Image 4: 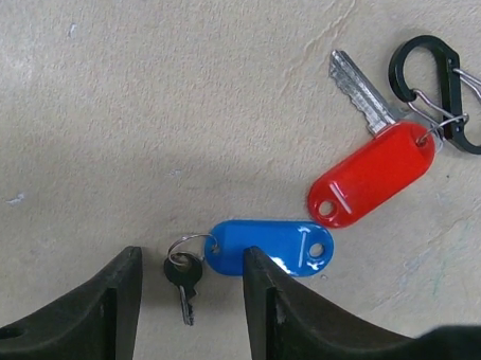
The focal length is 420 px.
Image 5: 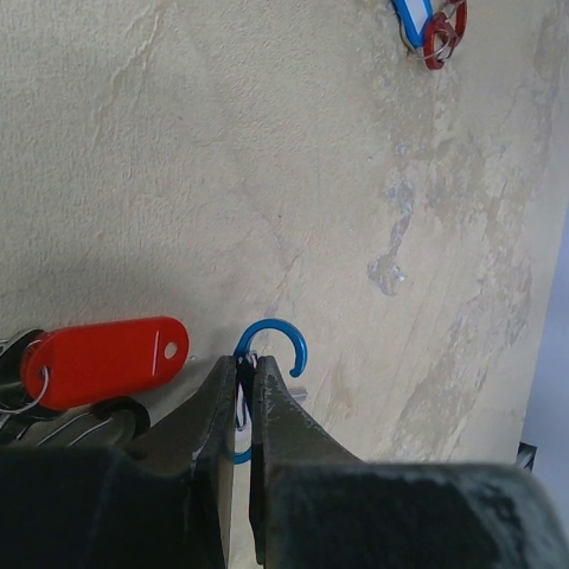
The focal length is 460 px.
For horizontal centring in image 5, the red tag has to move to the right.
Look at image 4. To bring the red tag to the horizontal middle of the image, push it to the left.
